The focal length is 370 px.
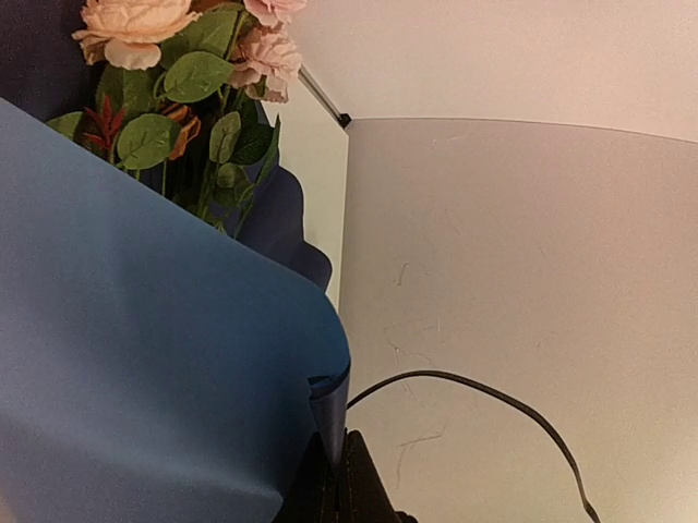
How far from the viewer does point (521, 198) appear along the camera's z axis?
2.076 feet

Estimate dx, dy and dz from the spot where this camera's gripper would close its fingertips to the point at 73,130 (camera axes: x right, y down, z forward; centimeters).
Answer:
(-14.1, -11.8, 6.0)

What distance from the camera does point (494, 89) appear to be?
0.53 meters

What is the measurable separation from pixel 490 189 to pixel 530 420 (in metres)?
0.46

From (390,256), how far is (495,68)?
0.38 meters

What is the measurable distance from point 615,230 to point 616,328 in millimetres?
188

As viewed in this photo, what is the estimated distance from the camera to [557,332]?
1.980 ft

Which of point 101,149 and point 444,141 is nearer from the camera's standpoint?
point 101,149

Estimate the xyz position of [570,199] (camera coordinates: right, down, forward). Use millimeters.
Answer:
(437, -104, 605)

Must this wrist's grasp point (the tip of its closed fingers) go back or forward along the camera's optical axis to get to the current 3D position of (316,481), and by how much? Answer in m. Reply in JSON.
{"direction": "back", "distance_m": 0.026}

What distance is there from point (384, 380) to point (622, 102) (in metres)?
0.67

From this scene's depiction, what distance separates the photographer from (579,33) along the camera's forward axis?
333mm

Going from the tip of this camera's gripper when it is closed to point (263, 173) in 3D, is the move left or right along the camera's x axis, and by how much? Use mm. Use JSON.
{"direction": "left", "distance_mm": 57}

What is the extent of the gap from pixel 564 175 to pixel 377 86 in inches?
15.29

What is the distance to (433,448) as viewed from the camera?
0.66m

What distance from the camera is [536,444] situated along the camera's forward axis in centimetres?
59.9

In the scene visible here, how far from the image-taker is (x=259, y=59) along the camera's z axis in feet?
0.74

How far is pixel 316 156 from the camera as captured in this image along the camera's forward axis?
0.54 m

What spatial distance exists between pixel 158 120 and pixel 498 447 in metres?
0.76

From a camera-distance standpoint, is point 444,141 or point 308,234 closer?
point 308,234

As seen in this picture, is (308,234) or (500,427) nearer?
(308,234)

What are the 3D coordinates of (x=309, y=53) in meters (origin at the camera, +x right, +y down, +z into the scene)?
(-0.043, -0.287, 0.478)

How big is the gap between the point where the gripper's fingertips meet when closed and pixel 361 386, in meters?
0.65

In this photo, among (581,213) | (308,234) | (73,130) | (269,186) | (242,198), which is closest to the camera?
(73,130)

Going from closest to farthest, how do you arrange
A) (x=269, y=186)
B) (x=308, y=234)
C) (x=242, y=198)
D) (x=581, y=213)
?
1. (x=242, y=198)
2. (x=269, y=186)
3. (x=308, y=234)
4. (x=581, y=213)

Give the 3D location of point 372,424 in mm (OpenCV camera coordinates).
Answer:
(66, 341, 694)

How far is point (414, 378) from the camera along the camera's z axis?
0.68 metres
